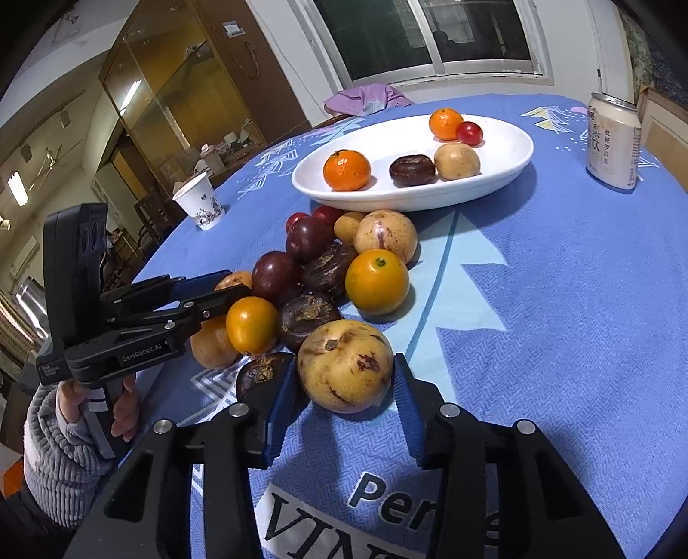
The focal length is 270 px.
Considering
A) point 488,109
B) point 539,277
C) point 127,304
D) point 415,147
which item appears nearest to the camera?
point 539,277

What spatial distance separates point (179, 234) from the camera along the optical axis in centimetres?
44.4

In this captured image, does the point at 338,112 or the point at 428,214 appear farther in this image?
the point at 338,112

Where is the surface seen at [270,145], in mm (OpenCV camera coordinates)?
(-370, -726, 1117)

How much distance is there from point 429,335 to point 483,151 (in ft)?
0.769

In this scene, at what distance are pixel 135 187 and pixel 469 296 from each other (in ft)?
15.786

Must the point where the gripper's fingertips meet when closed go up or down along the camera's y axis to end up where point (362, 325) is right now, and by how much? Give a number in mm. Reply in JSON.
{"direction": "up", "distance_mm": 22}

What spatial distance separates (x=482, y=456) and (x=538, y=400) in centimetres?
6.4

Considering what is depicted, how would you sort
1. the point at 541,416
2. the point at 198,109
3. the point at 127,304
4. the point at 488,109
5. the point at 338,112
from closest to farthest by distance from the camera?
the point at 541,416 → the point at 127,304 → the point at 488,109 → the point at 338,112 → the point at 198,109

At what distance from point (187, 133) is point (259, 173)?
1.504 m

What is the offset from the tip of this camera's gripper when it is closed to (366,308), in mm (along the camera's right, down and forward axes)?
(10, -28, 19)

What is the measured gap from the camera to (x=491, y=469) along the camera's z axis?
3.12 inches

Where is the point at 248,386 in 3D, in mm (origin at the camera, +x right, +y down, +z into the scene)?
(-54, 52, 133)

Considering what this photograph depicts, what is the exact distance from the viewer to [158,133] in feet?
4.053

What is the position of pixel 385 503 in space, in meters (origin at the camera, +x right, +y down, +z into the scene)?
(0.018, 0.093, 0.089)

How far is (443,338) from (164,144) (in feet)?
6.865

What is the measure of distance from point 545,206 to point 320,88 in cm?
149.1

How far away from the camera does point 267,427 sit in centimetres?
7.1

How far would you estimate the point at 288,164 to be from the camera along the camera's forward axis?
1.544 feet

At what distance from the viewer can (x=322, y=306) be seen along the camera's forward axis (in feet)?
0.516

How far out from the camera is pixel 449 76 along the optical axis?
92.4 cm

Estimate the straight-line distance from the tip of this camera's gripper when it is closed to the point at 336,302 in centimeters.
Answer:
5.6

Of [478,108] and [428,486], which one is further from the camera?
[478,108]

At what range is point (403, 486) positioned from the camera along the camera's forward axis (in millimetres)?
92

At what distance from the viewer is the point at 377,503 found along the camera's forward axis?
90 mm

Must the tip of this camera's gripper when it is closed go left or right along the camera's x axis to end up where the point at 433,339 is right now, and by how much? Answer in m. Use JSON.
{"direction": "right", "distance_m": 0.046}

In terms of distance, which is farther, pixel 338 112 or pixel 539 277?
pixel 338 112
